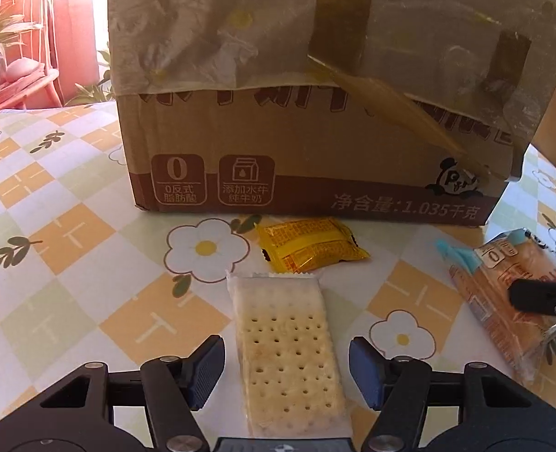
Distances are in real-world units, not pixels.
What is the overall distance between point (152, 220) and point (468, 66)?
0.768 feet

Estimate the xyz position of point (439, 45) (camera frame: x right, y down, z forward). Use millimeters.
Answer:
(90, -105, 159)

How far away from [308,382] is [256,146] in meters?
0.138

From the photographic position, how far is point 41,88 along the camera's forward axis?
0.628 metres

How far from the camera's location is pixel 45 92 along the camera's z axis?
0.641 meters

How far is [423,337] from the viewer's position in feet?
0.614

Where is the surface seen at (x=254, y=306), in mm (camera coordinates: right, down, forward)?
(-12, 38, 161)

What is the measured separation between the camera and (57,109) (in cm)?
39.0

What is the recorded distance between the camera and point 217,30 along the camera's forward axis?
6.05 inches

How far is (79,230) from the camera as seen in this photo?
22.3 cm

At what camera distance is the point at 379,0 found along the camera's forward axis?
0.143m

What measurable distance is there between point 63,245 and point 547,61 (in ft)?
1.187

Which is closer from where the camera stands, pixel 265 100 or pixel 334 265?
pixel 265 100

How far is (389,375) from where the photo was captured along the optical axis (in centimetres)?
9.4

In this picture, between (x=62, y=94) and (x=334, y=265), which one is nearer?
(x=334, y=265)

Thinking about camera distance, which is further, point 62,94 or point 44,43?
point 62,94

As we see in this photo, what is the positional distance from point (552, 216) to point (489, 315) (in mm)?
237

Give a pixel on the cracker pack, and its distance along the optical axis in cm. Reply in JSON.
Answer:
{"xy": [289, 356], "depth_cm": 14.6}

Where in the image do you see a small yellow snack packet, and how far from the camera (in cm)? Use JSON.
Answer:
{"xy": [310, 245], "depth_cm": 21.5}

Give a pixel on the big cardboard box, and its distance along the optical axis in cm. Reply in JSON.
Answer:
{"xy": [328, 89], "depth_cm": 18.2}
